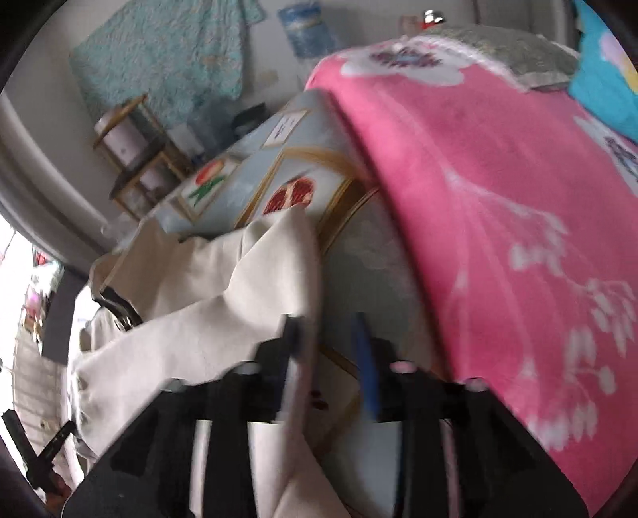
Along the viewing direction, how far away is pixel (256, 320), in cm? ~14.9 centimetres
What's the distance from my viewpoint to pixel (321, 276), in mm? ~144 millimetres
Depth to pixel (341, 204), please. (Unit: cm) ~17.8 centimetres
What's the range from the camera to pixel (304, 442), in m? ~0.102 metres
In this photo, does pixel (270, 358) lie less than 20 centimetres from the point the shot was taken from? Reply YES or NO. YES
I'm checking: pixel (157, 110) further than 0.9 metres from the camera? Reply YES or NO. YES
